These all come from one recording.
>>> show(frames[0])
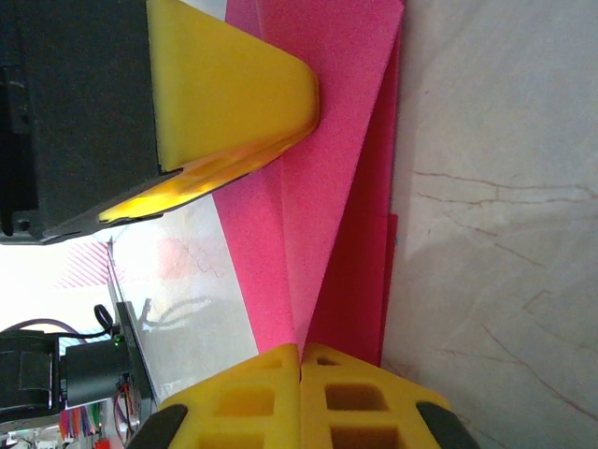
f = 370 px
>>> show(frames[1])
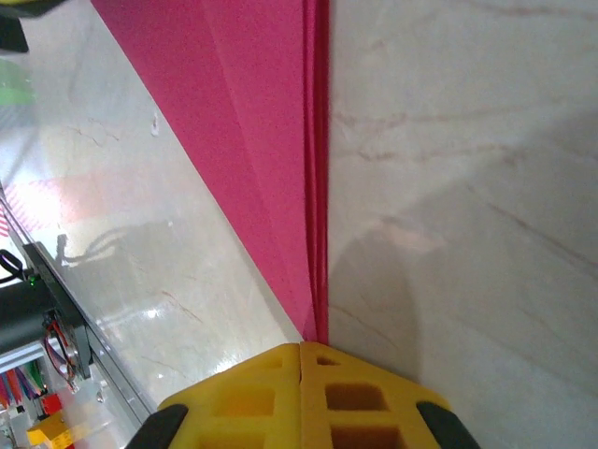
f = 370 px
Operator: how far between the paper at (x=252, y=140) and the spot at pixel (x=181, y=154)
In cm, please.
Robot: Around 4.1 cm.
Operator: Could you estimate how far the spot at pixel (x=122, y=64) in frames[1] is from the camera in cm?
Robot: Maybe 13.0 cm.
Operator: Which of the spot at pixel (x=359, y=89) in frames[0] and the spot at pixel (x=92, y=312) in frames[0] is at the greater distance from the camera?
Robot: The spot at pixel (x=92, y=312) in frames[0] lies farther out.
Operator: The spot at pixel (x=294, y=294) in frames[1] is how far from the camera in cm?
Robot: Roughly 8.7 cm from the viewpoint.
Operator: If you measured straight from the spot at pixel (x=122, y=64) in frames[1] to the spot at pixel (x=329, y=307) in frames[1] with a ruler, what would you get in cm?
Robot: Somewhere around 11.3 cm.
